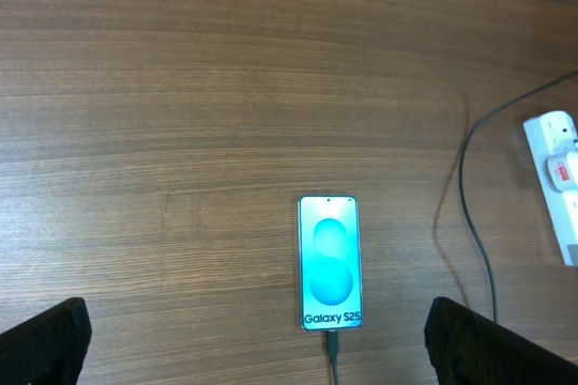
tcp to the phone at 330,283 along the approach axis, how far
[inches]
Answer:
9.0 inches
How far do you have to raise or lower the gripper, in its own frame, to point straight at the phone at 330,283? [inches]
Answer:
7.3 inches down
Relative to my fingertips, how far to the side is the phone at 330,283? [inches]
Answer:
3.0 inches to the right
